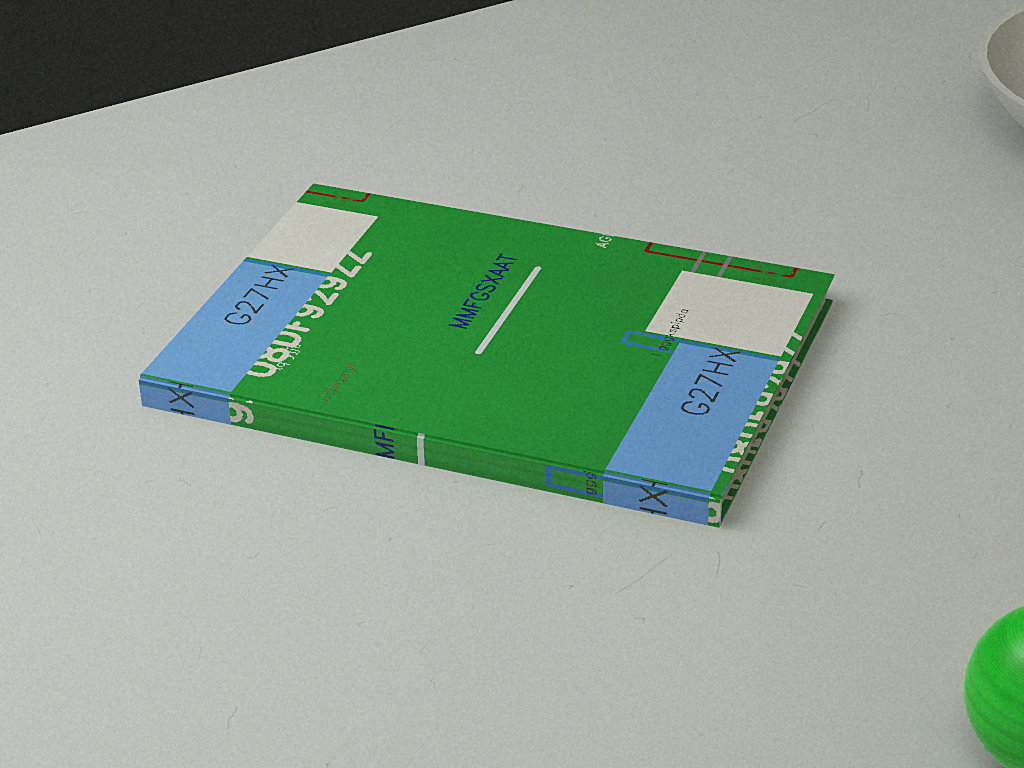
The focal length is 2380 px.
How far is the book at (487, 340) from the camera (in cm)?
73.8
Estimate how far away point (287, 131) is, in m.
0.84
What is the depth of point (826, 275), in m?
0.73
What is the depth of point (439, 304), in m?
0.73
